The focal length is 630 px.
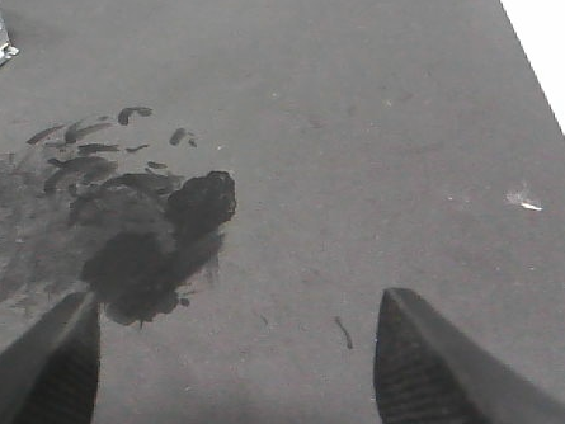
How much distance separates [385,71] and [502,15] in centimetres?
11.4

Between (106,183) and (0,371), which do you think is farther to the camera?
(106,183)

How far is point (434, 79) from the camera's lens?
0.428 metres

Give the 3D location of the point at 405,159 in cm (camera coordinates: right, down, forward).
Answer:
(7.3, -3.2, 38.1)

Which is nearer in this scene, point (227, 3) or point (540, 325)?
point (540, 325)

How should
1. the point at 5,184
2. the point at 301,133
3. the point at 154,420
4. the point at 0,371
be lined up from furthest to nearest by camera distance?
the point at 301,133 > the point at 5,184 > the point at 154,420 > the point at 0,371

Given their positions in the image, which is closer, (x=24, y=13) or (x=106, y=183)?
(x=106, y=183)

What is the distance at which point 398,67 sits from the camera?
0.435 metres

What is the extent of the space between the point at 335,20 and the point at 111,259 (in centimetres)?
25.6

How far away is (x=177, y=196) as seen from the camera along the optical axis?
1.168 ft

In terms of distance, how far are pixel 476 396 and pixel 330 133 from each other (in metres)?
0.316

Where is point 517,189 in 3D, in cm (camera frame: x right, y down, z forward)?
(13.3, -1.3, 36.9)

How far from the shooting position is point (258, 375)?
292 mm

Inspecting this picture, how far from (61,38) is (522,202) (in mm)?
328

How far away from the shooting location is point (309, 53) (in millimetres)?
443

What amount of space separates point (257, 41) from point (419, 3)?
0.133 m

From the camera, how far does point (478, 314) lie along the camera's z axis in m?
0.317

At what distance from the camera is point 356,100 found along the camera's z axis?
412mm

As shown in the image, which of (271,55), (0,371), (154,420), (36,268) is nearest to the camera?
(0,371)

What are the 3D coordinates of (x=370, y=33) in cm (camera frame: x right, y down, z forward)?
(6.4, -13.1, 46.0)

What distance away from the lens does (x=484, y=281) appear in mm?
329

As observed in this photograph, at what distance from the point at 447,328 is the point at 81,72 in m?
0.375

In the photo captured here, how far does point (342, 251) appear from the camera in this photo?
0.337 metres
